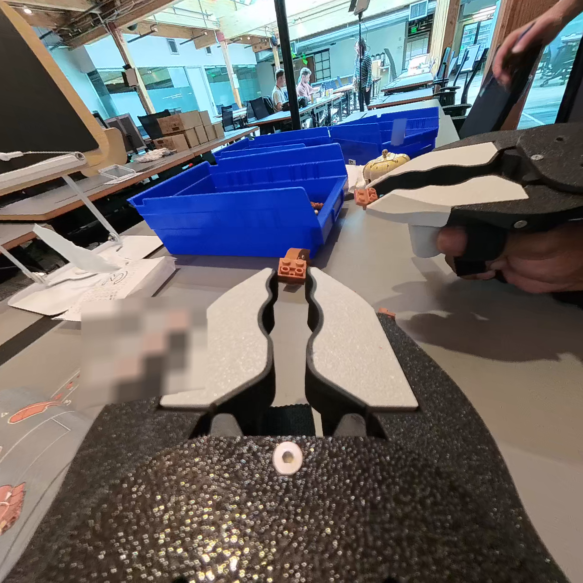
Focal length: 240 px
(1) Depth order question: does the spot at pixel (x=216, y=373) come after the spot at pixel (x=1, y=549) going away from the camera?
Solution: Nope.
(2) So how far is the spot at pixel (x=452, y=405) from the small orange-brown brick at (x=291, y=271)?
Solution: roughly 3.9 inches
(3) Distance of the spot at pixel (x=501, y=267) relative to the spot at pixel (x=522, y=329)?
Solution: I'd say 2.1 inches.
